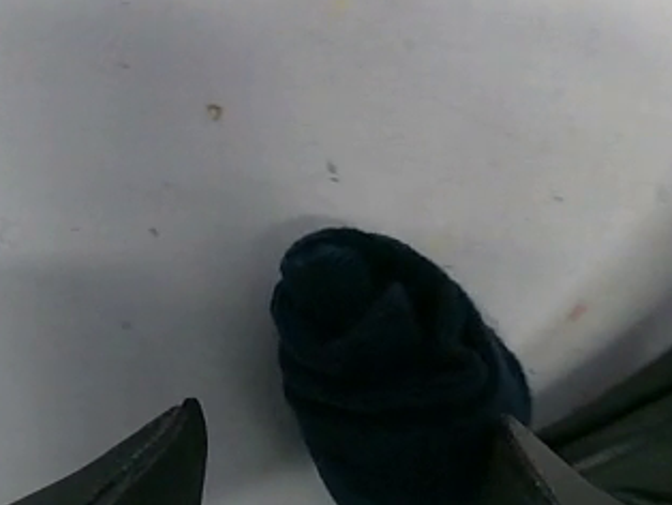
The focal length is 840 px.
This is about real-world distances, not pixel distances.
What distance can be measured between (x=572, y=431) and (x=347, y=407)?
5.7 cm

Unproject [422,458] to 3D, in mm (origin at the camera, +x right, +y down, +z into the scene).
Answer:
(17, 40, 157)

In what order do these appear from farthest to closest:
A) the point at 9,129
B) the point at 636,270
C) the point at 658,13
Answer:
the point at 636,270, the point at 658,13, the point at 9,129

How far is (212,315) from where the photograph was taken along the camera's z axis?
0.157 meters

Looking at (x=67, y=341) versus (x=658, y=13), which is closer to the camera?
(x=67, y=341)

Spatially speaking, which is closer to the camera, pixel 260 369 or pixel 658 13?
pixel 260 369

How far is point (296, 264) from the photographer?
152 millimetres

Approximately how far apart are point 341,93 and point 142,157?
39mm

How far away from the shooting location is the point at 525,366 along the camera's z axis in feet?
0.656

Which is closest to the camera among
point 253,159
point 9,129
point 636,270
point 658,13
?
point 9,129

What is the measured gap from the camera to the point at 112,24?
0.136 m

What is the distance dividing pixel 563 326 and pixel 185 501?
10.8cm

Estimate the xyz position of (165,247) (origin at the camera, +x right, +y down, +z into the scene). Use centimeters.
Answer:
(-3.0, -0.1, 15.0)

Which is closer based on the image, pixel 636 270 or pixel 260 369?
pixel 260 369

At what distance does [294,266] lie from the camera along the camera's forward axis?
15.2 centimetres

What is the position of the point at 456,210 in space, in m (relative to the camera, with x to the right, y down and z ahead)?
(0.026, -0.009, 0.177)

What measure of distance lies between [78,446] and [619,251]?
0.133 meters

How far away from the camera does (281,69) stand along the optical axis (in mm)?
151

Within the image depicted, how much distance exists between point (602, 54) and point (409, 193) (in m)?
0.055

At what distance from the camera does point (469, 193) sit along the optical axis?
178 millimetres

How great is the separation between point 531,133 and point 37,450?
0.385ft

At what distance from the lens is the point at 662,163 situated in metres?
0.202

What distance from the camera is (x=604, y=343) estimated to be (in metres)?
0.211
